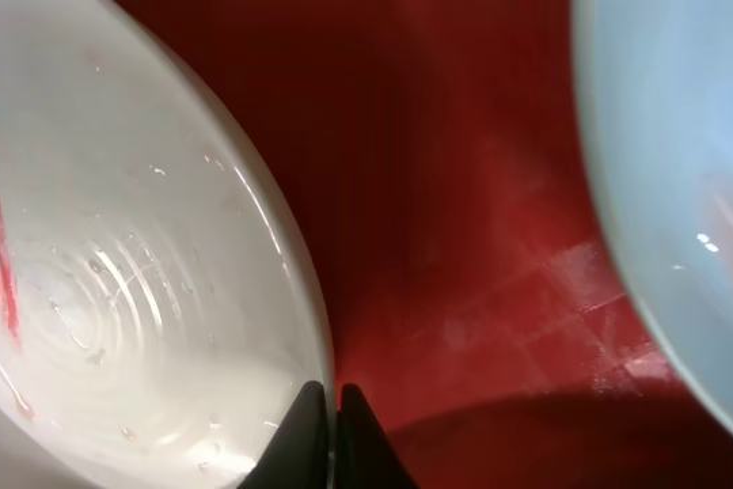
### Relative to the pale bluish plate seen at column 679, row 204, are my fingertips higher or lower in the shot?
lower

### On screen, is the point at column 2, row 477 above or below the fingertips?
below

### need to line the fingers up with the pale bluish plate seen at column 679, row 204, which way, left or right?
right

